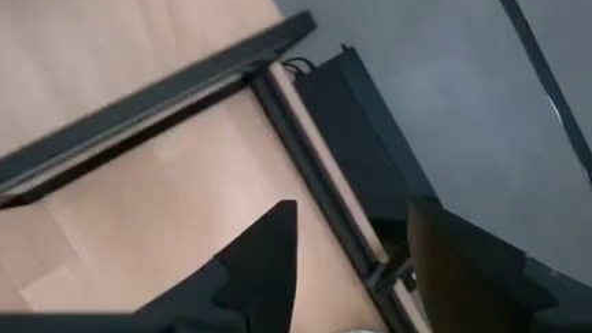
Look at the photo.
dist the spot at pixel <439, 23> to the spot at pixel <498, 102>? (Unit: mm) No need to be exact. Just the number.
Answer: 337
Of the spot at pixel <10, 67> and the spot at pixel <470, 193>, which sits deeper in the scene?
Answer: spot at pixel <470, 193>
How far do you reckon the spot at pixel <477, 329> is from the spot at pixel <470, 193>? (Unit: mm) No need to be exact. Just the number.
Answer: 1474
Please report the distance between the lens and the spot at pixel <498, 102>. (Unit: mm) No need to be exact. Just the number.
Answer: 1492
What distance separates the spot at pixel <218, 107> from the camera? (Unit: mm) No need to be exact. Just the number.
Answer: 395
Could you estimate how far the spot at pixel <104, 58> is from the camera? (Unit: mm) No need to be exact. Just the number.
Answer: 228
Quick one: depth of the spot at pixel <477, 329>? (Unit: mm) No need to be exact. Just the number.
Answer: 73
